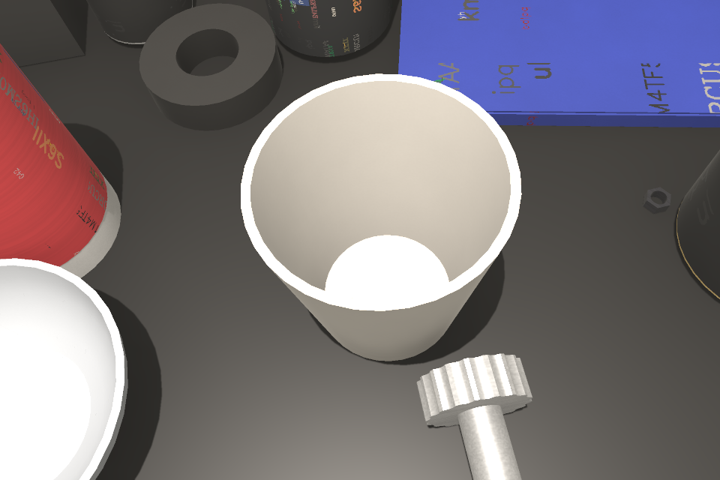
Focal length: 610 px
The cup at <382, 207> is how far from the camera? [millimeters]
253 millimetres
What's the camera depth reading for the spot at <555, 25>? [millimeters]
312 millimetres
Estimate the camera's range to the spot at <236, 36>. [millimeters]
311 millimetres
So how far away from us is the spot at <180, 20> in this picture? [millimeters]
319 millimetres
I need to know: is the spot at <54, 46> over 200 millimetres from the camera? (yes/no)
yes
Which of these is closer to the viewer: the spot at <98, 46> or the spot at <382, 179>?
the spot at <382, 179>
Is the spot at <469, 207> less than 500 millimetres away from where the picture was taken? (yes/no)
yes
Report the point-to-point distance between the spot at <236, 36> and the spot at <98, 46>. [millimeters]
88 millimetres
